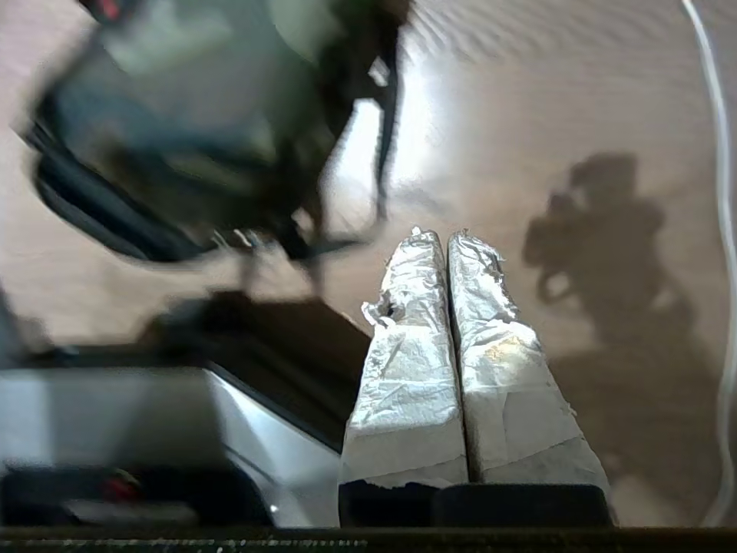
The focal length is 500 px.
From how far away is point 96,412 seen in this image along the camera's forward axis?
1.502 ft

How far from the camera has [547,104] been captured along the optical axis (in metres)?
0.558

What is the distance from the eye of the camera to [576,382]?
2.113 feet

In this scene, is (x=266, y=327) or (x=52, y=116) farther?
(x=266, y=327)

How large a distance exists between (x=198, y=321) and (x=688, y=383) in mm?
620

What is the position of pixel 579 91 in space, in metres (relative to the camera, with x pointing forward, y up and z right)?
(0.548, 0.211, 0.241)

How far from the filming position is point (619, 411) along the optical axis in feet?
2.124

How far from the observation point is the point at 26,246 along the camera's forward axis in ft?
2.384

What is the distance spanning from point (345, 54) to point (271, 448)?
0.378m

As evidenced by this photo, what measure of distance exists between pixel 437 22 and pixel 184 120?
302 millimetres

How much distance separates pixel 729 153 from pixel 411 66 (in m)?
0.379

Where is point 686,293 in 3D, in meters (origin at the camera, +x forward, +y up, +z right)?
(0.589, -0.021, 0.397)

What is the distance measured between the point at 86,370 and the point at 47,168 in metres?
0.210

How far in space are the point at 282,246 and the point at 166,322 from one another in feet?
0.514

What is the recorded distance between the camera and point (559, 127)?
561 millimetres

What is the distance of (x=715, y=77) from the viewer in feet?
1.702

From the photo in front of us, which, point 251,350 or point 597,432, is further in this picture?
point 597,432

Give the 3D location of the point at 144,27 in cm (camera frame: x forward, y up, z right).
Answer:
(43.6, 21.4, -19.1)

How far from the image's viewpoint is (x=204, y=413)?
44.0cm

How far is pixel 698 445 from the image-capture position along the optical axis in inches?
25.33

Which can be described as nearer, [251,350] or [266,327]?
[251,350]
